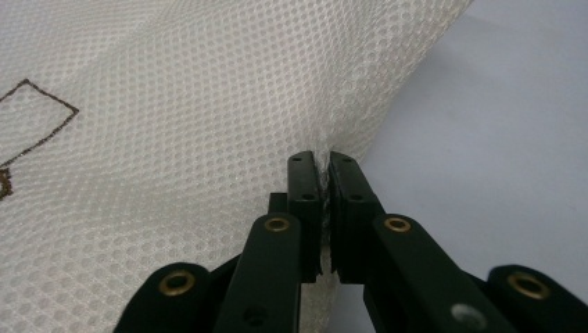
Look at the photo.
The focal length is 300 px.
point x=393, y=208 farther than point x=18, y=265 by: 5.1 cm.
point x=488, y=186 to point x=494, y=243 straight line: 3.0 cm.
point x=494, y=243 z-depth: 14.6 cm.
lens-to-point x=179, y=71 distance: 17.4 cm.
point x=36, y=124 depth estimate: 16.4 cm.
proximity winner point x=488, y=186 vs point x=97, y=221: Point x=97, y=221.
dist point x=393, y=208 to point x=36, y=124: 19.7 cm.
